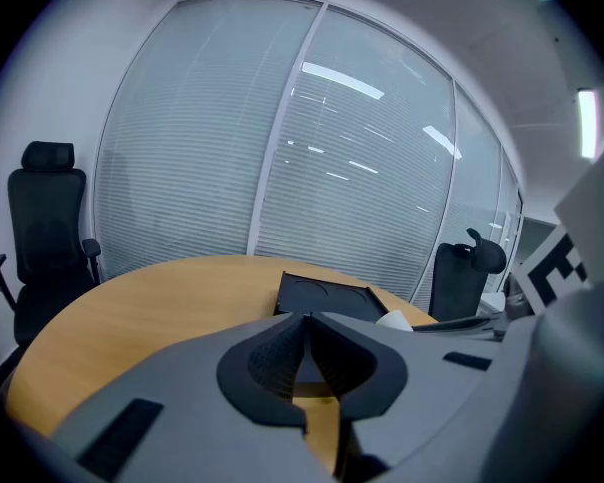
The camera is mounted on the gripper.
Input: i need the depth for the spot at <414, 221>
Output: 74 cm
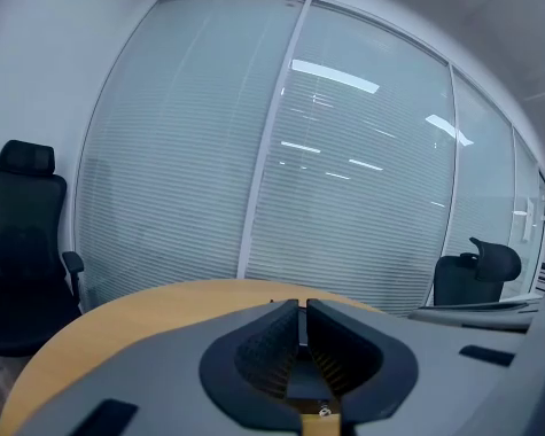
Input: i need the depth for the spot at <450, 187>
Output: 69 cm
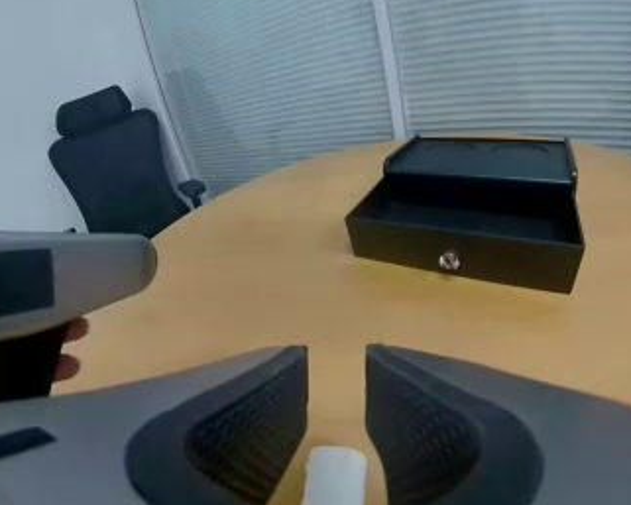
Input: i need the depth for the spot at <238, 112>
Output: 101 cm
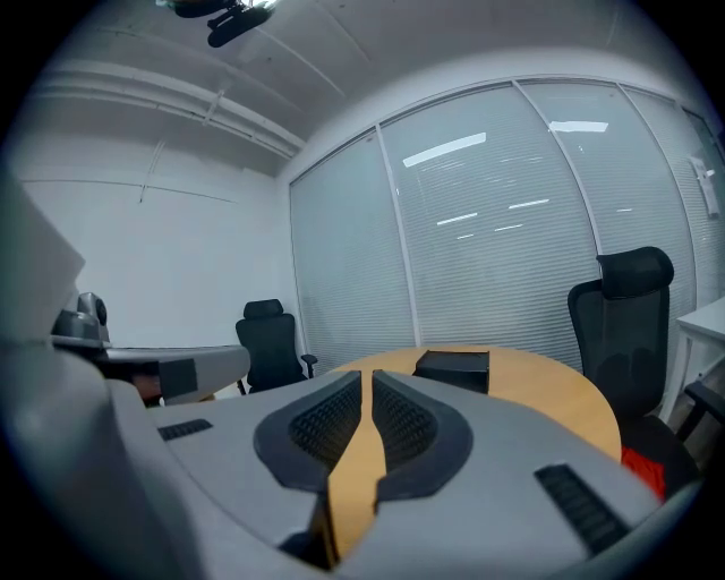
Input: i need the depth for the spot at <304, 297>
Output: 151 cm
